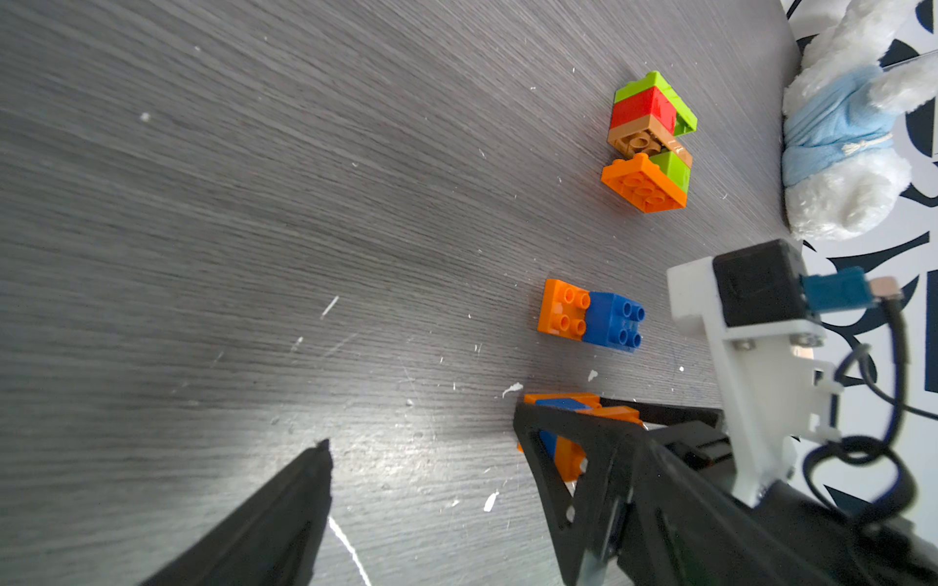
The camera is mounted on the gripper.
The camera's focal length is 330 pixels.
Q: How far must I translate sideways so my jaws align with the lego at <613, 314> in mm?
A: 84 to the right
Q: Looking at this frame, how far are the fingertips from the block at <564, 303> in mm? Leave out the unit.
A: 128
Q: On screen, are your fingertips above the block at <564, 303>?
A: no
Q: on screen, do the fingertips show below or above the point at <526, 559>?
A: above
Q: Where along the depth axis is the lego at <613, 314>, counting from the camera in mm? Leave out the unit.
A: 203
